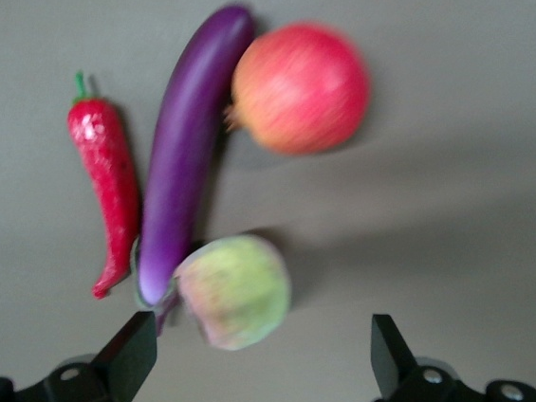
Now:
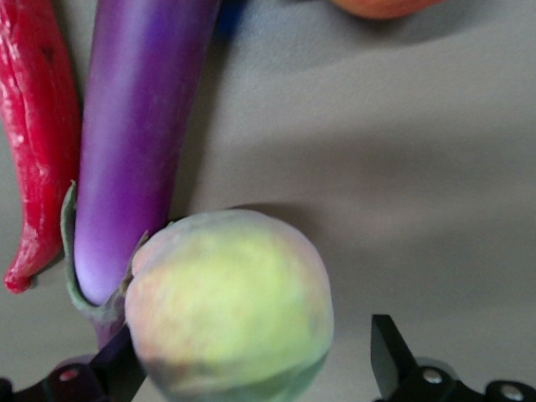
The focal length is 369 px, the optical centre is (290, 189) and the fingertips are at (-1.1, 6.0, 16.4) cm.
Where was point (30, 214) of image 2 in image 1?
[112, 254]
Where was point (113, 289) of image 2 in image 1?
[161, 296]
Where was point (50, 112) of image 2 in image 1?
[125, 199]
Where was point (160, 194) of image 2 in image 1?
[185, 244]
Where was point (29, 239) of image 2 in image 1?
[110, 267]
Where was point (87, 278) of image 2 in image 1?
[146, 290]
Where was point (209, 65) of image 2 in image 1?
[210, 169]
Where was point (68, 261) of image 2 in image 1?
[136, 280]
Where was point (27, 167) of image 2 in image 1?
[113, 228]
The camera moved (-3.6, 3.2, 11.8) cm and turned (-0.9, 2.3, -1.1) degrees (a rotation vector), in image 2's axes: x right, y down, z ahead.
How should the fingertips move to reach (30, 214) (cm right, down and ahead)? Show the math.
Same point in image 1: (112, 254)
Lens distortion: small
Without the rotation = (112, 254) rotated by (0.9, -2.3, 1.1) degrees = (93, 246)
Disparity in x = 93 - 30 = 63 px
Pixels from centre = 93 - 290 = -197 px
Depth = (focal length * move right - pixels from centre * move ahead) / disparity = (369 * (-3.6) - (-197) * 11.8) / 63 = (-1328.4 - (-2324.6)) / 63 = 996.2 / 63 = 15.8 cm
Right of the camera = (x - centre x) * depth / focal length = (30 - 290) * 15.8 / 369 = -11.1 cm
Down from the camera = (y - centre y) * depth / focal length = (214 - 189) * 15.8 / 369 = 1.1 cm
Offset = (right, down, depth) - fingertips = (-11.1, 1.1, 15.8) - (-1.1, 6.0, 16.4) = (-10.0, -4.9, -0.6) cm
Between the fingers? no
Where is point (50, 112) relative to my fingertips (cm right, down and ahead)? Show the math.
Same point in image 1: (125, 199)
Lens distortion: small
Without the rotation = (125, 199) rotated by (0.9, -2.3, 1.1) degrees = (107, 190)
Disparity in y = 190 - 112 = 78 px
Pixels from centre = 190 - 189 = 1 px
Depth = (focal length * move down - pixels from centre * move ahead) / disparity = (369 * 3.2 - 1 * 11.8) / 78 = (1180.8 - 11.8) / 78 = 1169 / 78 = 15.0 cm
Right of the camera ~ -9.9 cm
Down from the camera ~ -3.2 cm
Offset = (right, down, depth) - fingertips = (-9.9, -3.2, 15.0) - (-1.1, 6.0, 16.4) = (-8.8, -9.2, -1.4) cm
Between the fingers? no
